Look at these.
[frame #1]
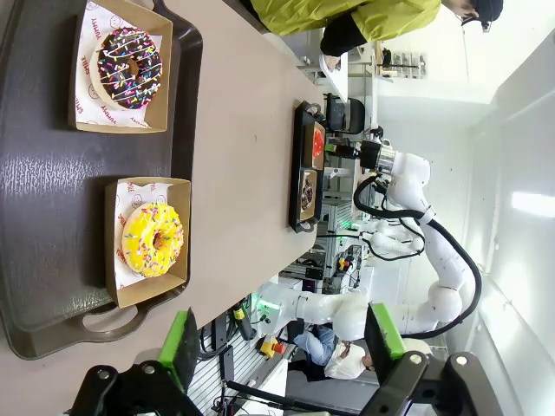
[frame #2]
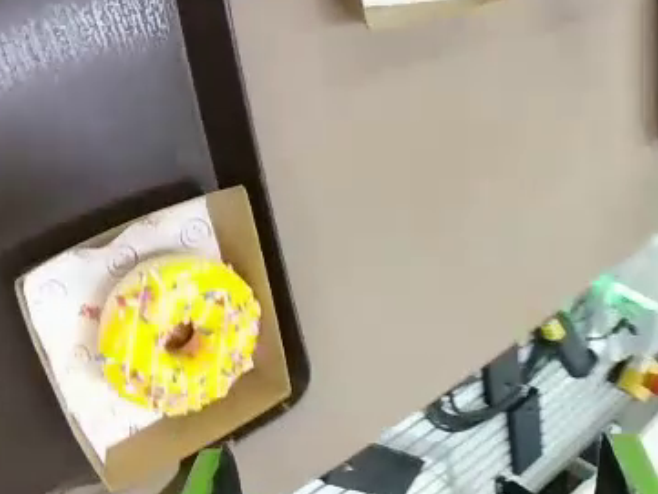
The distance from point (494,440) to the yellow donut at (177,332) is 67 centimeters.
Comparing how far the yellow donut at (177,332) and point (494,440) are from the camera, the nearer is the yellow donut at (177,332).
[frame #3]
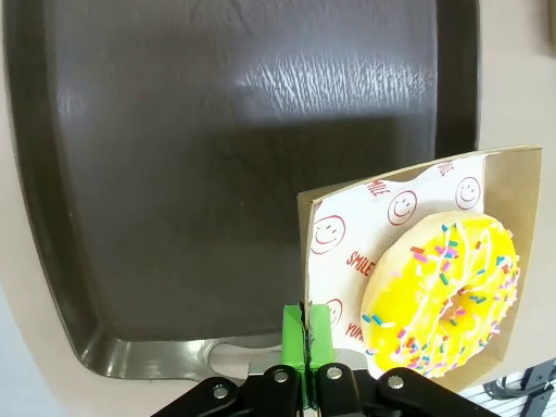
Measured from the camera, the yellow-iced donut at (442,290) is 16 centimeters away.
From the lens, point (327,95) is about 23 centimeters away.
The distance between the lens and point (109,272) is 26 centimeters.
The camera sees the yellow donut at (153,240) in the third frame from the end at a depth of 37 centimeters.
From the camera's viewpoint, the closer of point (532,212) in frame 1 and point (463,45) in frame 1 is point (532,212) in frame 1.
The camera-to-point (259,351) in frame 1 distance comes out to 118 centimeters.
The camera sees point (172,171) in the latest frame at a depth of 24 centimeters.
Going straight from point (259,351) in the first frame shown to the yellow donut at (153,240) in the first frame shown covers 97 centimeters.
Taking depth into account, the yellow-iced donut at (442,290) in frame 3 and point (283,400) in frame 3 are 10 centimeters apart.
